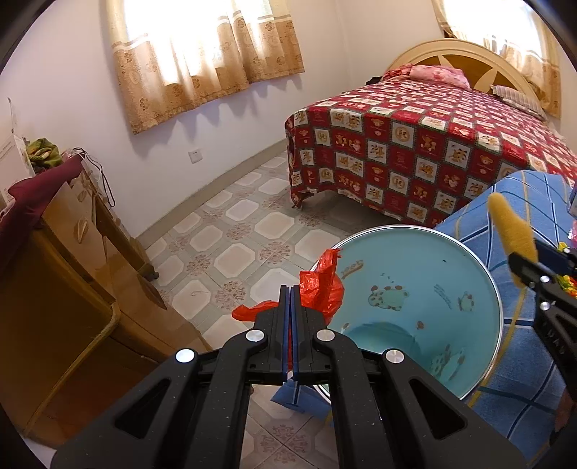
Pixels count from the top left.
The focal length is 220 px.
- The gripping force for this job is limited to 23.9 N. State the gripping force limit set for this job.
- The gripping force limit is 23.9 N.
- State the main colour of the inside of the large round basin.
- Pale green.
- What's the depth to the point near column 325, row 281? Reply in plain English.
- Estimated at 12.9 centimetres.
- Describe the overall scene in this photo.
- This is a bedroom with a patterned tile floor, pale walls and curtained windows. A bed with a patterned cover stands towards the back, and a large round basin sits in front of it. A brown piece of furniture is on the left, and dark gripper parts show at the bottom and right edges.
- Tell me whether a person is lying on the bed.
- No, nobody is.
